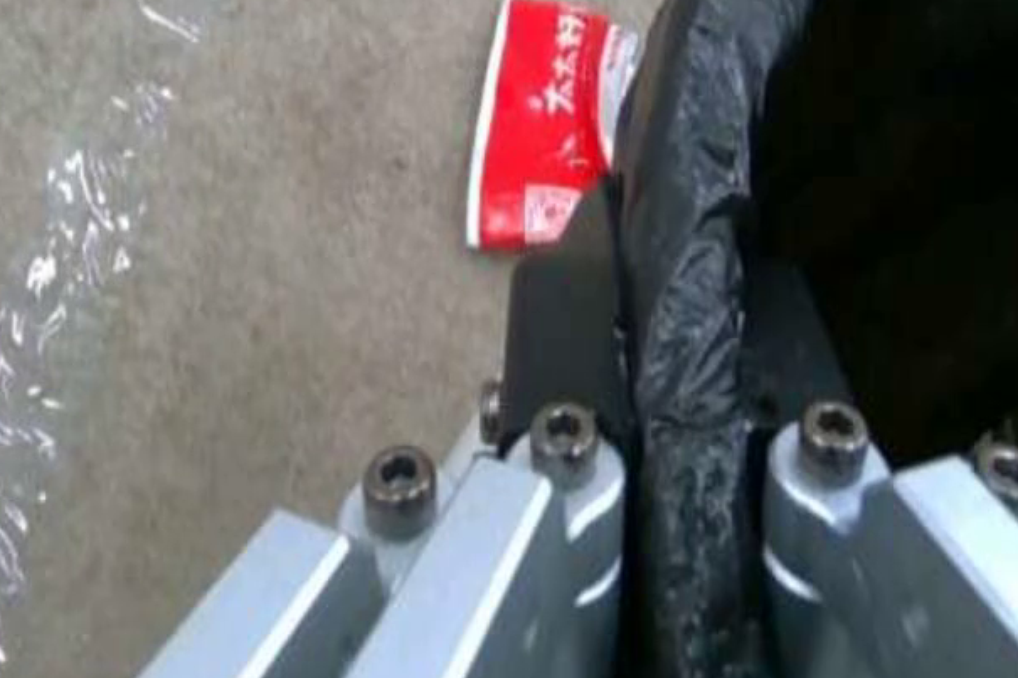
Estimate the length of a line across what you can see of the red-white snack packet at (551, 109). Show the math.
Physical size: about 14.7 cm
Edge pixels: (520, 245), (575, 6)
Size in pixels = sqrt((575 - 520)^2 + (245 - 6)^2) = 245 px
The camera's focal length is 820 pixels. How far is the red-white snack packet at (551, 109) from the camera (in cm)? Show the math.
Distance = focal length * physical size / size in pixels = 820 * 14.7 / 245 = 49.2 cm
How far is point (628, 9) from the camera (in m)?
0.62
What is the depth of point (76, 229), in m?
0.39
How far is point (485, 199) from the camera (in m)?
0.47
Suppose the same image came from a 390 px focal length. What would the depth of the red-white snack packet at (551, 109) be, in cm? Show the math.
Distance = focal length * physical size / size in pixels = 390 * 14.7 / 245 = 23.4 cm
